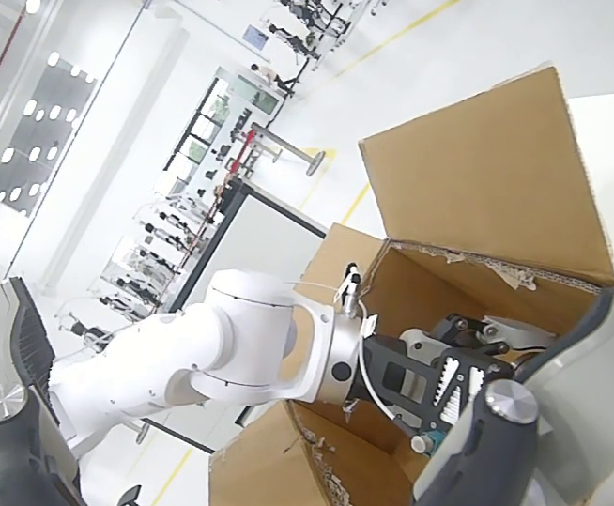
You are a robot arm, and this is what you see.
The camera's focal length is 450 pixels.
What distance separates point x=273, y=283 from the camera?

It's 0.366 m away.

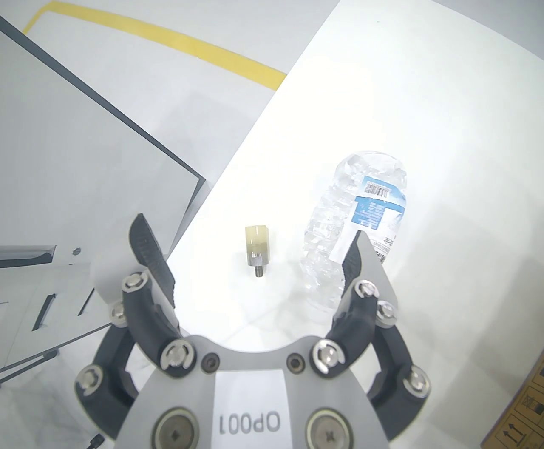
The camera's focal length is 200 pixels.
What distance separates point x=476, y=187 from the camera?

It's 0.227 m away.

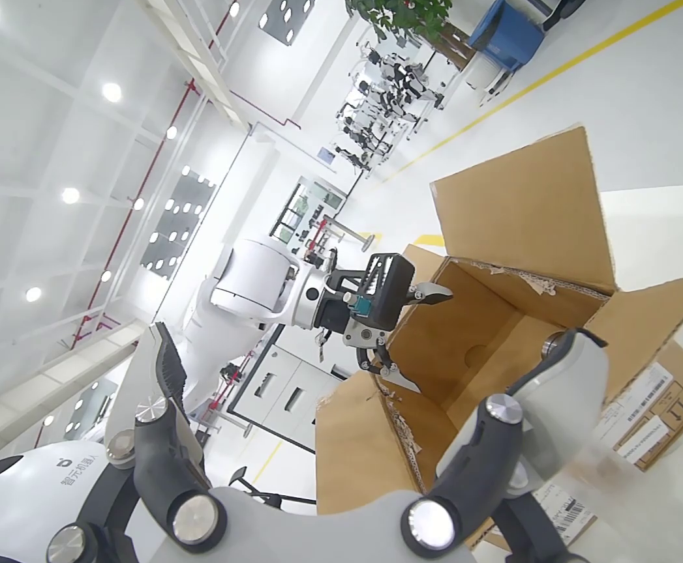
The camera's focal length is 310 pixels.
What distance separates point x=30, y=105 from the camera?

It's 2.323 m away.

